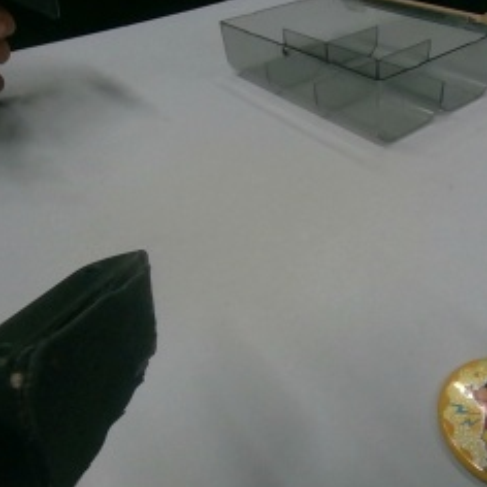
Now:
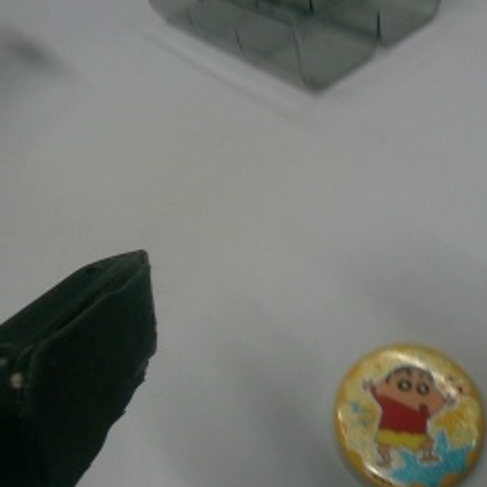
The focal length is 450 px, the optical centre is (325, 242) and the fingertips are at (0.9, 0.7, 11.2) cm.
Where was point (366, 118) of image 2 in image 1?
[434, 169]
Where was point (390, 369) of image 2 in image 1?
out of view
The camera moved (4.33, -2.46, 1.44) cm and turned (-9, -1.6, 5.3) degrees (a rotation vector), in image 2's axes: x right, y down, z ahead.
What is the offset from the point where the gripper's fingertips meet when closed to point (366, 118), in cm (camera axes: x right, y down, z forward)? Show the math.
Match in image 1: (434, 169)
Lens distortion: small
With the camera's turn undone = (434, 169) rotated by (9, 1.6, -5.3) degrees = (441, 82)
Shift in x = 441 - 366 = 75 px
Pixels from centre = 441 - 325 = 116 px
Depth = (focal length * move right - pixels from centre * move ahead) / shift = (450 * 4.33 - 116 * 1.44) / 75 = (1948.5 - 167.04) / 75 = 1781.46 / 75 = 23.8 cm
Right of the camera = (x - centre x) * depth / focal length = (366 - 325) * 23.8 / 450 = 2.2 cm
Down from the camera = (y - centre y) * depth / focal length = (118 - 242) * 23.8 / 450 = -6.6 cm
From the fingertips = (right, down, depth) - fingertips = (2.2, -6.6, 23.8) - (0.9, 0.7, 11.2) = (1.3, -7.3, 12.6) cm
Is that point where the fingertips would close? no
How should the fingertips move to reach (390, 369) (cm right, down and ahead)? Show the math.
Match in image 1: out of view, so can't triangulate
Depth: about 14.5 cm
Right of the camera = (x - centre x) * depth / focal length = (390 - 325) * 14.5 / 450 = 2.1 cm
Down from the camera = (y - centre y) * depth / focal length = (369 - 242) * 14.5 / 450 = 4.1 cm
From the fingertips = (right, down, depth) - fingertips = (2.1, 4.1, 14.5) - (0.9, 0.7, 11.2) = (1.2, 3.4, 3.3) cm
Is that point where the fingertips would close? no
